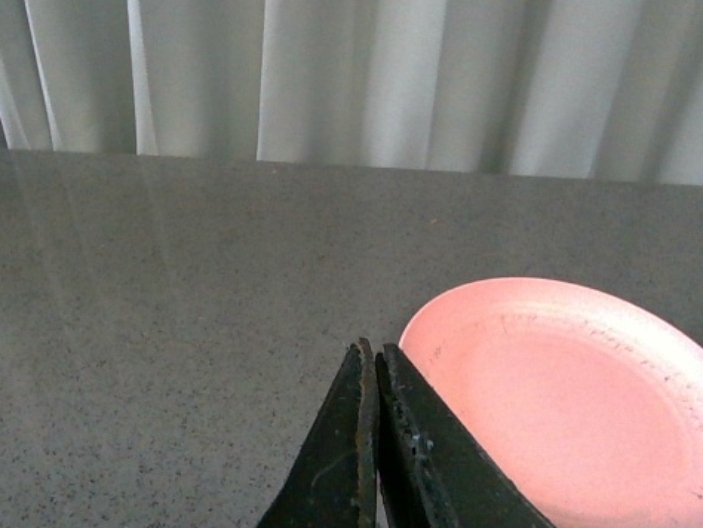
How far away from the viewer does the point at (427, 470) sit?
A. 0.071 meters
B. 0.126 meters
A
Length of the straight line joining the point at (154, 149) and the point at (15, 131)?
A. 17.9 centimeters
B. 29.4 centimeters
A
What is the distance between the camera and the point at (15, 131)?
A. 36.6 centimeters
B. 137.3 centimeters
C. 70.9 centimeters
C
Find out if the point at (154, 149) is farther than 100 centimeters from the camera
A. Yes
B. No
B
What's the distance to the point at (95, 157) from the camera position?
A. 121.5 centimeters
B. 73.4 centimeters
B
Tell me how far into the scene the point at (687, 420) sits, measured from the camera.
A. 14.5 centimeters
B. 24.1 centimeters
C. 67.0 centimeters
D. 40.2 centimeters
D
